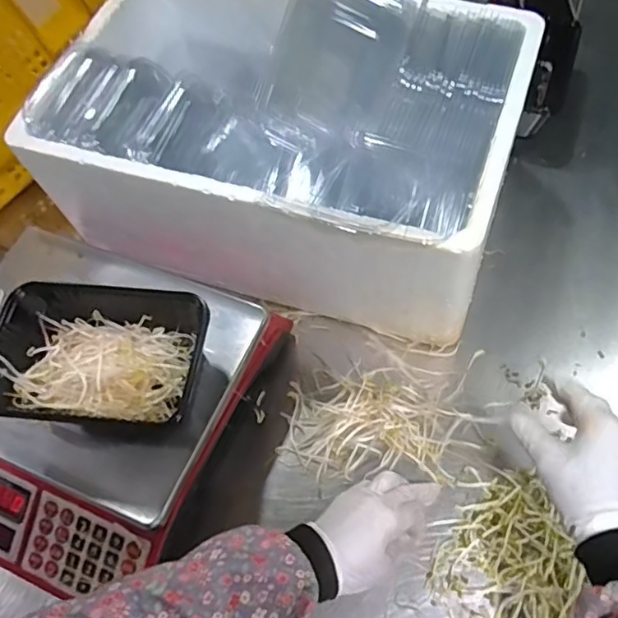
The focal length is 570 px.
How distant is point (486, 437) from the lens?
57.7 centimetres

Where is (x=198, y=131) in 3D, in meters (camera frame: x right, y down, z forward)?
(-0.122, -0.198, 0.648)

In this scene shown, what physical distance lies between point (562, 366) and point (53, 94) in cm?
60.4

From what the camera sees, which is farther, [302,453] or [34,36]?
[34,36]

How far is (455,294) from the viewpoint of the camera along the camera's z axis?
0.52 metres

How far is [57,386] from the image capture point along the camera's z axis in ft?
1.69

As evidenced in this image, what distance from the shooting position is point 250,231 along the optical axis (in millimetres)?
549

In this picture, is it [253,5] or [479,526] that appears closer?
[479,526]

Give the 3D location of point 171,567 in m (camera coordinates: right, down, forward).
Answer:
(-0.100, 0.189, 0.424)

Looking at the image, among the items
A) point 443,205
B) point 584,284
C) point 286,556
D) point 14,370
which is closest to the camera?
point 286,556

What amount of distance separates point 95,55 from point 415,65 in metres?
0.33

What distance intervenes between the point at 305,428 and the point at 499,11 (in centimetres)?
48.2

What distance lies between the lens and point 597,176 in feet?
2.35

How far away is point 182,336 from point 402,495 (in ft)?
0.82

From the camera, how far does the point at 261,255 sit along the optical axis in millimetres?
586

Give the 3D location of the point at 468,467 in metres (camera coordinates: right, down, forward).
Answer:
(0.161, 0.160, 0.565)

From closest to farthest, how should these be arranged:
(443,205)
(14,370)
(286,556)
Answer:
(286,556), (14,370), (443,205)

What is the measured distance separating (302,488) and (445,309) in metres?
0.23

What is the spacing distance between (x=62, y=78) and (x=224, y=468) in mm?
442

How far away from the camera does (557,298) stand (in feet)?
2.10

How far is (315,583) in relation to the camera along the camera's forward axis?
44.0 cm

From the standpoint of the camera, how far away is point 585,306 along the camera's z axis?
63.0 cm
